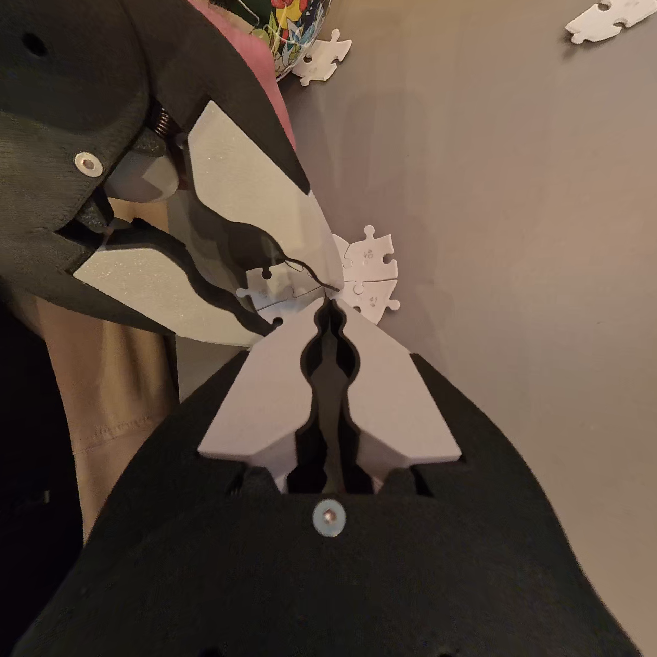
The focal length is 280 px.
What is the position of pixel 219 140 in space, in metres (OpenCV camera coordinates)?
(-0.034, -0.058, 0.086)

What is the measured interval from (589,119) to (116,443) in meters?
0.337

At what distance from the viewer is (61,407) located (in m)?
0.185

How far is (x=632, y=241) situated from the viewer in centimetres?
12.5

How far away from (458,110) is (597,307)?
0.414ft

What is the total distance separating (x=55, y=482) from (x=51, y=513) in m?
0.017

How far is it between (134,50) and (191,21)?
16mm

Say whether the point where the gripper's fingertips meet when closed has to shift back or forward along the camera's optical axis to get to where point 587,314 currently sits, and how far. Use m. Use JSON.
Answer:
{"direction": "back", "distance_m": 0.027}

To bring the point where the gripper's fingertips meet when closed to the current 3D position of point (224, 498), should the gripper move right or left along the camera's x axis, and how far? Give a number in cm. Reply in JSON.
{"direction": "left", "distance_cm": 2.0}

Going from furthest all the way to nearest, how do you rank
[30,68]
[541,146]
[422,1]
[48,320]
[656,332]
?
[48,320] → [422,1] → [541,146] → [656,332] → [30,68]

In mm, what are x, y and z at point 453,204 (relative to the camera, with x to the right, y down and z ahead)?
(67, -67, 148)

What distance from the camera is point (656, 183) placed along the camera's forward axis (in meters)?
0.125

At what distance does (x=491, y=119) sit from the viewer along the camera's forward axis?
14.9cm

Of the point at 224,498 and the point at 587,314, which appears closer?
the point at 224,498

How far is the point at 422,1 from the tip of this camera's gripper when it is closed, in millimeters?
195

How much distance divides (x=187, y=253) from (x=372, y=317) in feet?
0.305

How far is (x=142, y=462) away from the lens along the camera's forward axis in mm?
62

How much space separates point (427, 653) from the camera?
0.036 meters

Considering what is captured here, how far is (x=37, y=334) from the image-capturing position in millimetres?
202

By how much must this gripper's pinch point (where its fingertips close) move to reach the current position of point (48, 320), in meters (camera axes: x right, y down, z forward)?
(-0.204, 0.009, 0.048)

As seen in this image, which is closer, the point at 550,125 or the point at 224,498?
the point at 224,498

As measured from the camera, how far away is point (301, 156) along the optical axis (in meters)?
0.176

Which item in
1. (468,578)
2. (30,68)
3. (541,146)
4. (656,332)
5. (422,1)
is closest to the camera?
(468,578)

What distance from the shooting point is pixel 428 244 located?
148 millimetres

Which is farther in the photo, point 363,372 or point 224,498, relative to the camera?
point 363,372

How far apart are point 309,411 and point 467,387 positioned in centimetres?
9.4

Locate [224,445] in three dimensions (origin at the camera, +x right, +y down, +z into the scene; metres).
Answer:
(-0.025, 0.028, 0.065)
